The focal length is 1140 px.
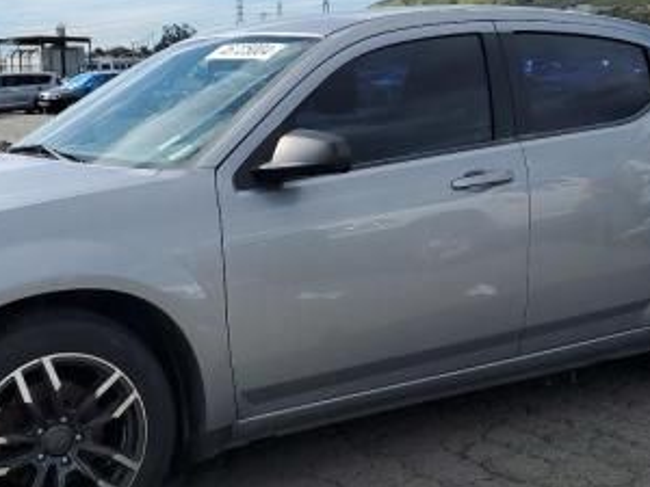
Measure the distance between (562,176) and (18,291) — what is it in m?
2.13

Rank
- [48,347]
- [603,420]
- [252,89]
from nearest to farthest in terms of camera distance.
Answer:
[48,347] < [252,89] < [603,420]

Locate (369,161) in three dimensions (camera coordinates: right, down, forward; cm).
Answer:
(15, -29, 397)

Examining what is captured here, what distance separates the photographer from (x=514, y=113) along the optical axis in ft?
14.3

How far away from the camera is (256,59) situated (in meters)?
4.17

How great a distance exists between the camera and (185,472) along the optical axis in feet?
13.7

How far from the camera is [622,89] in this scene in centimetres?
474

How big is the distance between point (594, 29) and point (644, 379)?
159 centimetres

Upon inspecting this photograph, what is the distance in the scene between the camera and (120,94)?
15.0 ft

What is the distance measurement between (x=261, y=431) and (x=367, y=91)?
1.26 m

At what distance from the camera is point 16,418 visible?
3.29 metres

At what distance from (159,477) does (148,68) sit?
1.89 metres

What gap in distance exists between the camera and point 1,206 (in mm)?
3384

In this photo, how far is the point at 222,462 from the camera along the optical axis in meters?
4.27

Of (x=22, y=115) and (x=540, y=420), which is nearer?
(x=540, y=420)

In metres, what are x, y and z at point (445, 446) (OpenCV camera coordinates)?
(0.46, 0.79, 4.38)

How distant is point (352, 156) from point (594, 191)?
3.65 feet

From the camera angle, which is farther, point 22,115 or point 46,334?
point 22,115

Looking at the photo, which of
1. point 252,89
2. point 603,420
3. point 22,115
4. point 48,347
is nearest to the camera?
point 48,347

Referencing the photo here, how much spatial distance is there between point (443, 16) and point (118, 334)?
1.88 meters

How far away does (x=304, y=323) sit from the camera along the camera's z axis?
373cm

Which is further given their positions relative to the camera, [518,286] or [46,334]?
[518,286]

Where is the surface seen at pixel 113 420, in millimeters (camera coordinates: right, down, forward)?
(-651, 547, 3455)
